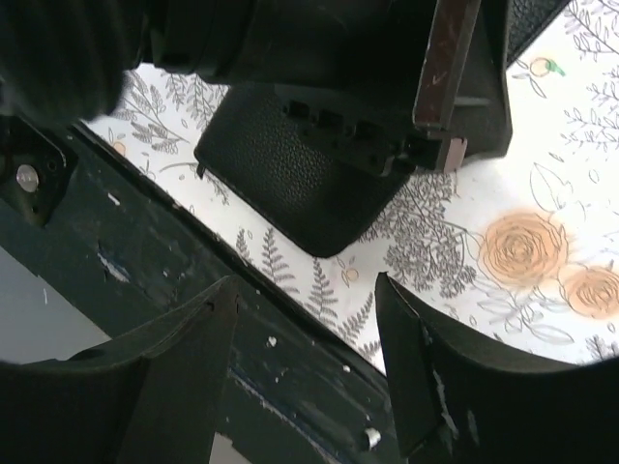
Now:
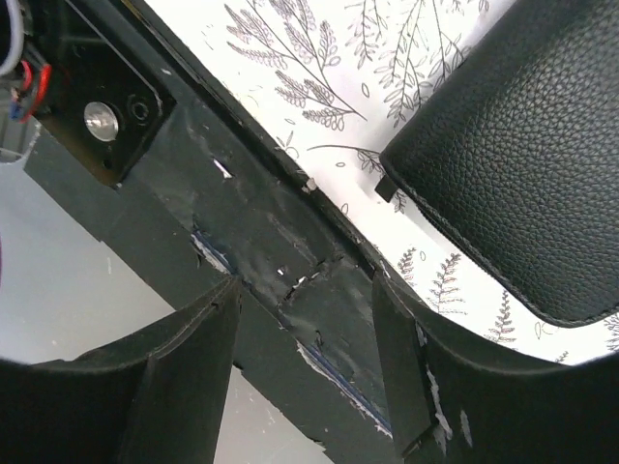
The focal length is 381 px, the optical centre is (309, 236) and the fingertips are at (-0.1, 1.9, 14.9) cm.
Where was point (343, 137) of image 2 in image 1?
[179, 158]
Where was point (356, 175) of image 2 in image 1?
[193, 183]
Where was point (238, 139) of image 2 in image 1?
[120, 175]
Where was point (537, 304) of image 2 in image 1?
[308, 245]
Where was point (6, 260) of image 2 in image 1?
out of view
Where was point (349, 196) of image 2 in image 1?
[192, 199]
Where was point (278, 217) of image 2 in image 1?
[155, 229]
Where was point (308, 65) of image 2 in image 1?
[148, 114]
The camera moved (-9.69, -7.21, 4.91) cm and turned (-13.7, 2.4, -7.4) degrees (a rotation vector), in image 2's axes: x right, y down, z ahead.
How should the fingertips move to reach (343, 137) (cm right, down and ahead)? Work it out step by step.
Match in image 1: (179, 158)
Lens distortion: small
Without the rotation = (179, 158) rotated by (13.7, -2.4, 7.4) degrees = (167, 35)
Disparity in x = 167 - 343 = -176 px
Pixels from centre = 167 - 309 = -142 px
Depth = (focal length * move right - pixels from centre * move ahead) / disparity = (381 * (-9.69) - (-142) * 4.91) / (-176) = (-3691.89 - (-697.22)) / (-176) = -2994.67 / (-176) = 17.0 cm
Right of the camera = (x - centre x) * depth / focal length = (343 - 309) * 17.0 / 381 = 1.5 cm
Down from the camera = (y - centre y) * depth / focal length = (137 - 236) * 17.0 / 381 = -4.4 cm
Offset = (right, down, depth) - fingertips = (1.5, -4.4, 17.0) - (-0.1, 1.9, 14.9) = (1.6, -6.3, 2.1) cm
Would the fingertips close on that exact spot? no
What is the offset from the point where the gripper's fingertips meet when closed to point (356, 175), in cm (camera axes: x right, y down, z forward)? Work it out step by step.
Match in image 1: (193, 183)
Lens distortion: small
Without the rotation = (193, 183) rotated by (13.7, -2.4, 7.4) degrees = (181, 66)
Disparity in x = 181 - 356 = -175 px
Pixels from centre = 181 - 309 = -128 px
Depth = (focal length * move right - pixels from centre * move ahead) / disparity = (381 * (-9.69) - (-128) * 4.91) / (-175) = (-3691.89 - (-628.48)) / (-175) = -3063.41 / (-175) = 17.5 cm
Right of the camera = (x - centre x) * depth / focal length = (356 - 309) * 17.5 / 381 = 2.2 cm
Down from the camera = (y - centre y) * depth / focal length = (175 - 236) * 17.5 / 381 = -2.8 cm
Offset = (right, down, depth) - fingertips = (2.2, -2.8, 17.5) - (-0.1, 1.9, 14.9) = (2.3, -4.7, 2.6) cm
Would the fingertips close on that exact spot? no
